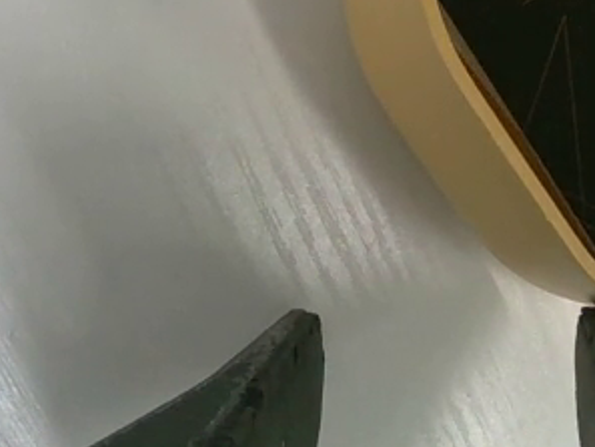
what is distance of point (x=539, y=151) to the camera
Its depth is about 14.7 cm.
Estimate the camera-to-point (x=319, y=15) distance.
15.2 cm or so.
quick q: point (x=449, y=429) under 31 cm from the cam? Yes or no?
yes
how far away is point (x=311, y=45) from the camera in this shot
Somewhere near 15.2 cm.
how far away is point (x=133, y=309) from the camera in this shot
14.7 cm from the camera.
